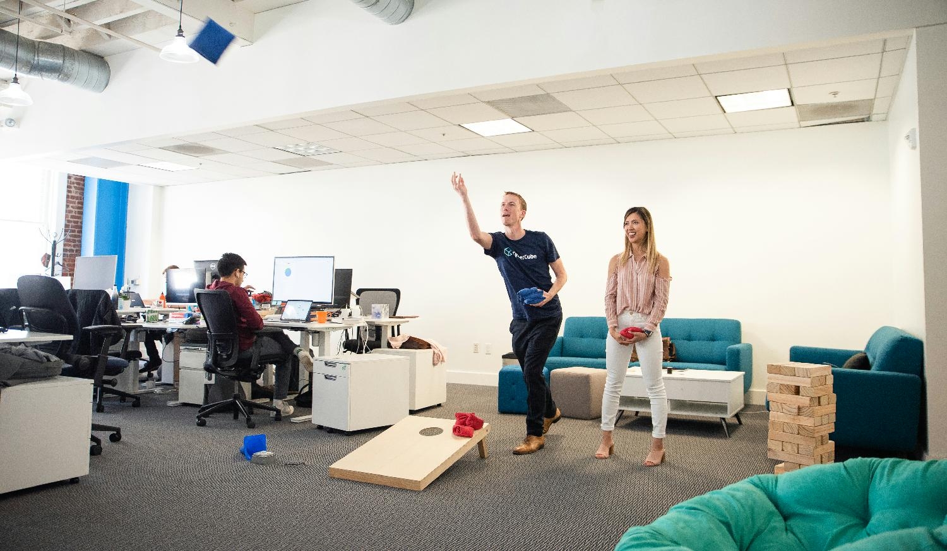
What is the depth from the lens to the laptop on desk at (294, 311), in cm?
568.4
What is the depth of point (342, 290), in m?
6.61
